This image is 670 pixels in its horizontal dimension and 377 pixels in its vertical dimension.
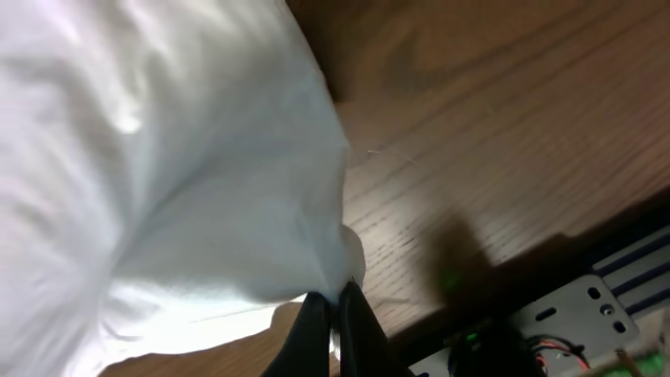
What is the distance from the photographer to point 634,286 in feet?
0.81

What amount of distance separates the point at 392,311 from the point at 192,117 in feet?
0.75

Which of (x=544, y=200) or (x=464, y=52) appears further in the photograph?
(x=544, y=200)

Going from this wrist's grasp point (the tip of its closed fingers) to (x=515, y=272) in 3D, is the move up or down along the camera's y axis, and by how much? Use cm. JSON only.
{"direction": "down", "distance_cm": 3.4}

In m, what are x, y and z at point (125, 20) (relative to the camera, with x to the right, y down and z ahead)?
(-0.147, -0.118, 0.238)

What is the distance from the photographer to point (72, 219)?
0.970 ft

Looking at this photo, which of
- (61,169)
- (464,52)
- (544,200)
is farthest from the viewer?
(61,169)

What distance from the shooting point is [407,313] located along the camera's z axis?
0.29m

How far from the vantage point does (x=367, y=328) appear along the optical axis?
0.225 ft

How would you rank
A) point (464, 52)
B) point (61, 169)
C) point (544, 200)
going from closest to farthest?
point (464, 52) → point (544, 200) → point (61, 169)

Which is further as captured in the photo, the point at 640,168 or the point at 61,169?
the point at 61,169

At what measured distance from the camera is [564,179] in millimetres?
243

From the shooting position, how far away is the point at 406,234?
0.27 m

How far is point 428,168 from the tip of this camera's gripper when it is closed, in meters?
0.18

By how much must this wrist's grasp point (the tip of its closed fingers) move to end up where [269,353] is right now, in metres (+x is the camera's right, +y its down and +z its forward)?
(-0.060, 0.126, 0.232)

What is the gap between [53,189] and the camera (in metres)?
0.29

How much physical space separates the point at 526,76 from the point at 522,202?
90 millimetres

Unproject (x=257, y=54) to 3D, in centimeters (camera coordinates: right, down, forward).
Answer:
(-5.3, -9.4, 24.0)

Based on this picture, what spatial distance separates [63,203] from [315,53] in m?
0.25

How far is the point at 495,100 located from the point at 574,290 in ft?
0.48

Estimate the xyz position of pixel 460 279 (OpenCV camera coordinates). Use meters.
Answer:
(0.105, 0.075, 0.277)

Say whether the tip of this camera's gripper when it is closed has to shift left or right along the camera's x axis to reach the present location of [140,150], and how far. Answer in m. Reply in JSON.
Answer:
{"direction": "left", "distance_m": 0.153}

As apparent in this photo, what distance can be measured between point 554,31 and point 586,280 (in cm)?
16.9

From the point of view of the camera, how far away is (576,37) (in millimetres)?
214

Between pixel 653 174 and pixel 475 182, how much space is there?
0.12m

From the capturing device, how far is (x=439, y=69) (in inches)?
9.06
